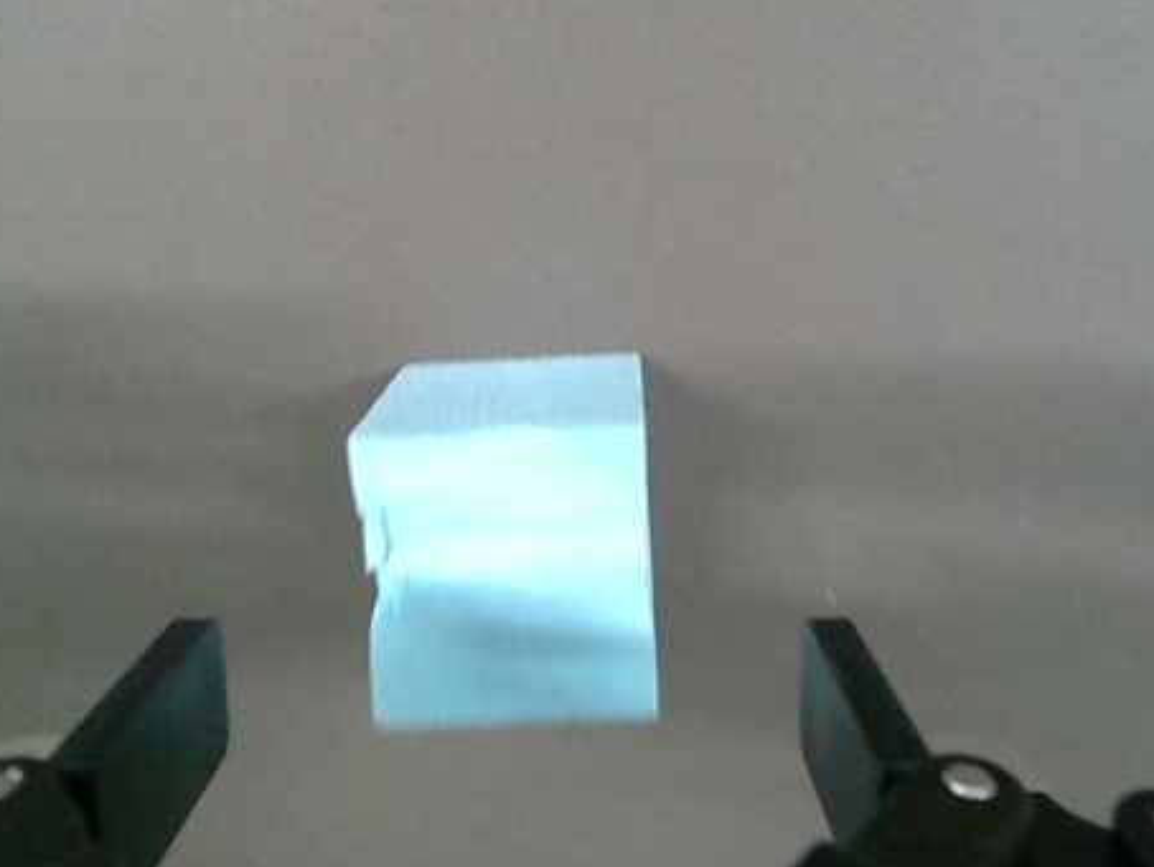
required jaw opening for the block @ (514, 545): 5 centimeters
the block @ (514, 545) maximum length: 8 centimeters
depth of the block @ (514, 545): 19 centimeters
